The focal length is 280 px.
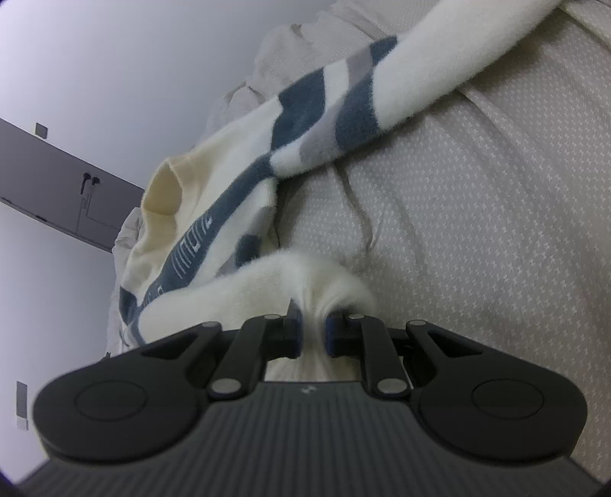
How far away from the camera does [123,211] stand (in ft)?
5.02

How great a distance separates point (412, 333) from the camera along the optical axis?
86mm

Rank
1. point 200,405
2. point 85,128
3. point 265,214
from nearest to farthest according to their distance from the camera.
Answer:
point 200,405 → point 265,214 → point 85,128

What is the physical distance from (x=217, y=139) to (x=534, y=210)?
0.40m

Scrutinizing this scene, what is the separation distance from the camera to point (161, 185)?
0.45m

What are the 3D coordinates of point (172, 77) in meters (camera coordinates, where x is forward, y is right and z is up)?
(0.915, -0.554, 0.666)

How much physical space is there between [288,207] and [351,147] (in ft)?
0.26

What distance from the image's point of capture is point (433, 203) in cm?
16.4

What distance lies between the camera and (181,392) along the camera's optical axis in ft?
0.17

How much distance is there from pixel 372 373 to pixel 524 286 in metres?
0.11

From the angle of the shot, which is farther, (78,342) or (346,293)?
(78,342)

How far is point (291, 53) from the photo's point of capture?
405 millimetres

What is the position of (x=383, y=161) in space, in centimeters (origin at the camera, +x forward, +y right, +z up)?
(20.1, 5.4, 6.0)

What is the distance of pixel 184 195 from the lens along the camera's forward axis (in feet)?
1.44

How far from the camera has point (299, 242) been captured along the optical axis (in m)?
0.23

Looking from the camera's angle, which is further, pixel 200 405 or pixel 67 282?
pixel 67 282

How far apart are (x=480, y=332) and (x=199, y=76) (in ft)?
3.94

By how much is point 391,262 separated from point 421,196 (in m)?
0.05

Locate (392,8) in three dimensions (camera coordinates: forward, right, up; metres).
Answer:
(0.249, 0.099, 0.282)

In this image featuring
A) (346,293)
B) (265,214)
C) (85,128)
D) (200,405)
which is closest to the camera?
(200,405)

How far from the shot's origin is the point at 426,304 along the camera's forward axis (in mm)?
149

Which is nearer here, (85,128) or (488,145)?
(488,145)

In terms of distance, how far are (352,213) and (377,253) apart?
38 millimetres
